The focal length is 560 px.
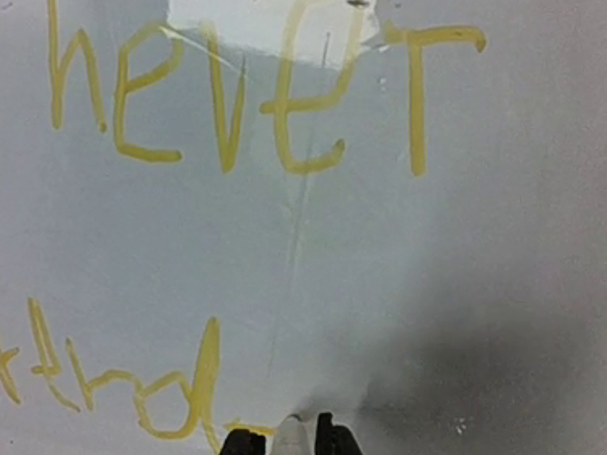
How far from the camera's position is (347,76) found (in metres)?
0.112

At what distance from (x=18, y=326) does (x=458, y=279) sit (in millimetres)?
133

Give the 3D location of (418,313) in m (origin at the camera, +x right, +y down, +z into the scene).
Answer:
(0.027, 0.020, 0.128)

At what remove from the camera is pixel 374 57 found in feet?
0.360

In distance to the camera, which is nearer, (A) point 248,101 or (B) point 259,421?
(A) point 248,101

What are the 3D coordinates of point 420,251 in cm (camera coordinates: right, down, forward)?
(2.6, 0.6, 12.3)

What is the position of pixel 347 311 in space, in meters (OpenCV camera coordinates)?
(0.010, 0.020, 0.132)

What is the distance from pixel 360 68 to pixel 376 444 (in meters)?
0.099

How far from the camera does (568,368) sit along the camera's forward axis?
4.94 inches

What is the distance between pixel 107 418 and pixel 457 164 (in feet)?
0.432

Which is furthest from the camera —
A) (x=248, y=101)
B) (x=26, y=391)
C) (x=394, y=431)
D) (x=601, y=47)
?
(x=26, y=391)

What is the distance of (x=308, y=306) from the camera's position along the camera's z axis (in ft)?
0.440

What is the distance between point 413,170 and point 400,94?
1.6 centimetres

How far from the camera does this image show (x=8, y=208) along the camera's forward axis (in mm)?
145

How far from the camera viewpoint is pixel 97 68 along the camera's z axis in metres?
0.124

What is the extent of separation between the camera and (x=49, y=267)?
5.85 inches

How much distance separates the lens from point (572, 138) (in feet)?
0.349

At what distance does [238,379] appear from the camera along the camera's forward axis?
0.147m

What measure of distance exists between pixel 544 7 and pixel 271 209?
74 mm

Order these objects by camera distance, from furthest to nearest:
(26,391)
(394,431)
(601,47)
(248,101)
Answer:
1. (26,391)
2. (394,431)
3. (248,101)
4. (601,47)

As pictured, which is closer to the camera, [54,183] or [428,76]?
[428,76]

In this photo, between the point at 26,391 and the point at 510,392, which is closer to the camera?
the point at 510,392

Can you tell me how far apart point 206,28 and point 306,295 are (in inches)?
2.59
